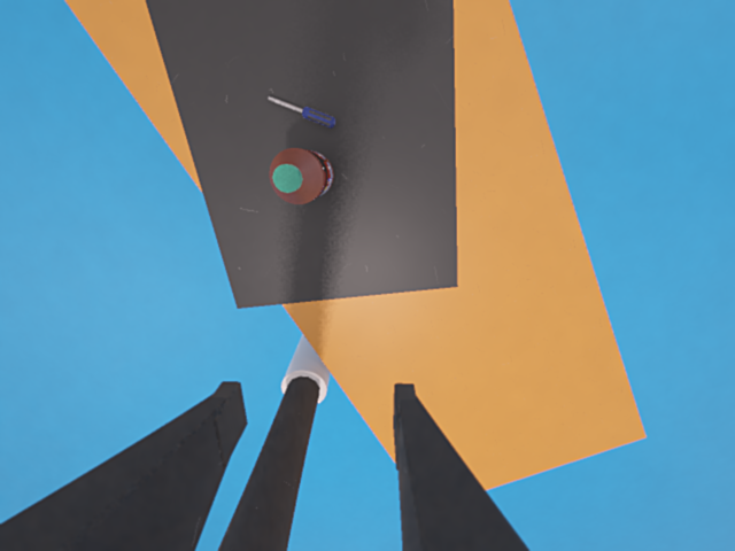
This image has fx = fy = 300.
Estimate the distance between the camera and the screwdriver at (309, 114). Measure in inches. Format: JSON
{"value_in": 17}
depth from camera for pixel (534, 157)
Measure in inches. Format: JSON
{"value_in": 18}
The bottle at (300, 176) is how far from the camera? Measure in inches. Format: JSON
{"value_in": 13}
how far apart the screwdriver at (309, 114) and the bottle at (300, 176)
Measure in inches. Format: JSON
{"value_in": 6}
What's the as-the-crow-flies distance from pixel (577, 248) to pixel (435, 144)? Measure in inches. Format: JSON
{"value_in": 12}
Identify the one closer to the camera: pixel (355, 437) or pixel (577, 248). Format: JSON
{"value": "pixel (577, 248)"}
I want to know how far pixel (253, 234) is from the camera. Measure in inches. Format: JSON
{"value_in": 20}
